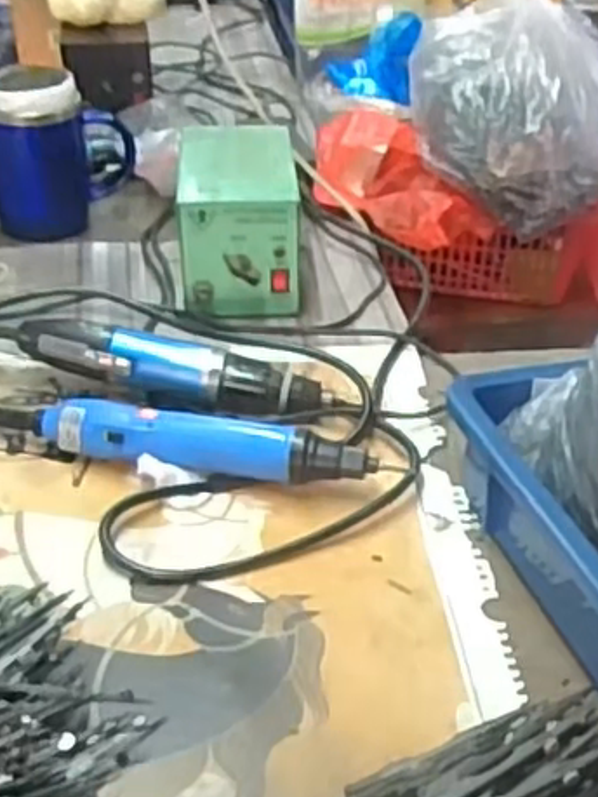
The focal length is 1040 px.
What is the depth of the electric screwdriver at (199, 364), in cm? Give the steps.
Edge pixels: (15, 340), (342, 407)
True size across the line of sight ≈ 22.2 cm
Size in the image = √((342 − 15)² + (407 − 340)²) = 334 px
Depth = focal length × true size ÷ size in the image = 1040 × 22.2 ÷ 334 = 69.1 cm
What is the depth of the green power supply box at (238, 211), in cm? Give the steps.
Edge pixels: (236, 125), (241, 319)
True size across the line of sight ≈ 15.3 cm
Size in the image = √((241 − 236)² + (319 − 125)²) = 194 px
Depth = focal length × true size ÷ size in the image = 1040 × 15.3 ÷ 194 = 82.0 cm
